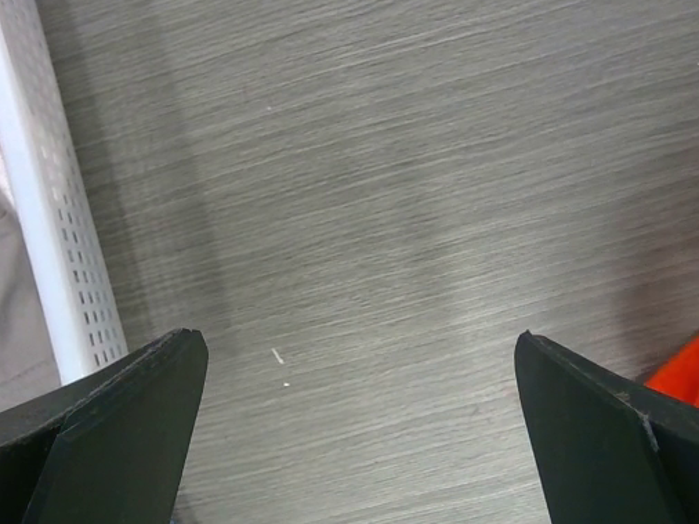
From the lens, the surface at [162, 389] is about 12.0 cm away.
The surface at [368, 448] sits 31.9 cm from the camera.
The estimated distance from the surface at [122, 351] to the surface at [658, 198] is 31.9 cm.
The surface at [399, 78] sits 31.5 cm from the camera.
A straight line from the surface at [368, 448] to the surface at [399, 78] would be 21.8 cm long.
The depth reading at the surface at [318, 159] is 32.0 cm.
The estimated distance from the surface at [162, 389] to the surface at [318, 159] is 22.0 cm.
